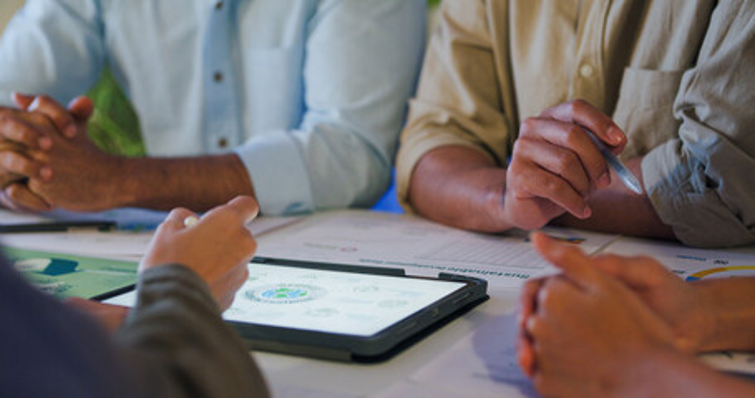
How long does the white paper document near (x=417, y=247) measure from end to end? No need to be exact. 29 centimetres
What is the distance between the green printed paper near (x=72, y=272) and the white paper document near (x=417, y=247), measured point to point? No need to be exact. 27 centimetres
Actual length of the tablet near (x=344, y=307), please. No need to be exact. 24 centimetres
